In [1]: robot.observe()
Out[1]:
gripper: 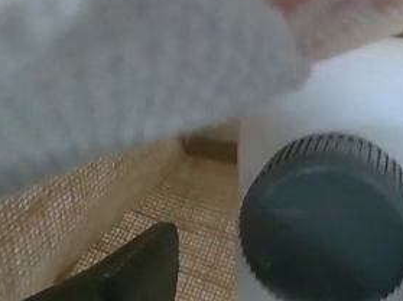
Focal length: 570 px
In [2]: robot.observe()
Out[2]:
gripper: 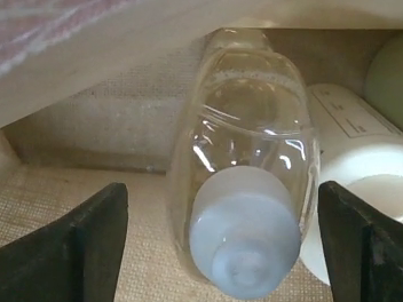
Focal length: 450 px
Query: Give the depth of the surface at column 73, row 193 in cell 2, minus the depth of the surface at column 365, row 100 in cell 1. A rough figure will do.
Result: 180 mm.
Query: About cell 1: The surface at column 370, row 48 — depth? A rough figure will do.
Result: 110 mm.
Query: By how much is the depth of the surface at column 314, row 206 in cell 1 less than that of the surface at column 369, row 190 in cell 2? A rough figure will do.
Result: 57 mm.
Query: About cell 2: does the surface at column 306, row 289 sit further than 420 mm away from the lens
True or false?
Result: False.
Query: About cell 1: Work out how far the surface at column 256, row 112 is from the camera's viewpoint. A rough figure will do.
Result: 118 mm.
